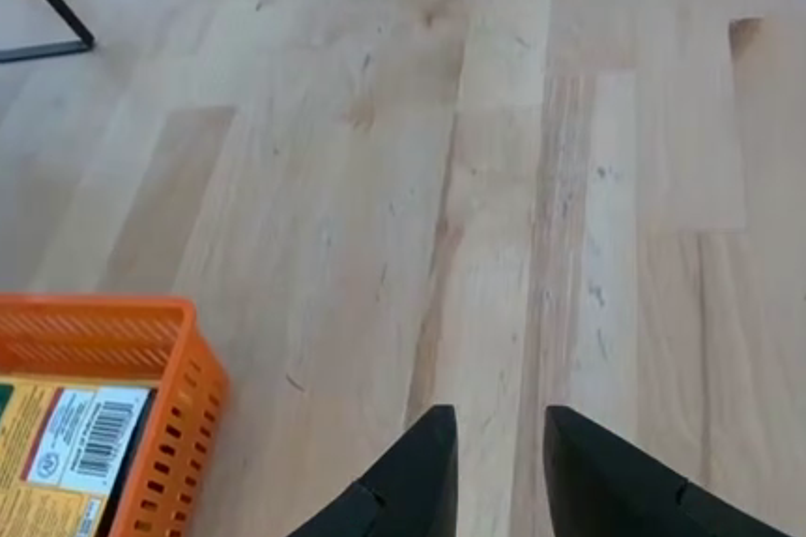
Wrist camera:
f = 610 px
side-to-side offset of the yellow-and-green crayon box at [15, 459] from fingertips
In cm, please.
Left by 17.8 centimeters.
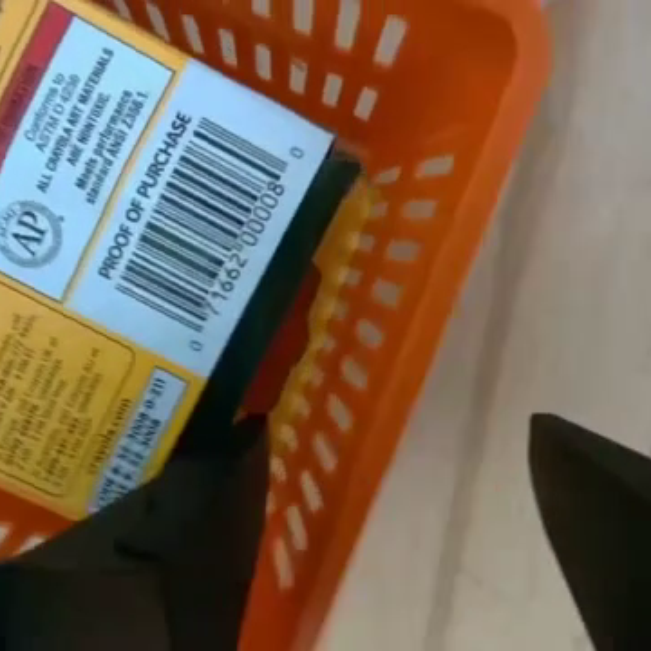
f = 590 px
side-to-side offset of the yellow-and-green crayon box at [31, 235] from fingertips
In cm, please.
Left by 5.3 centimeters.
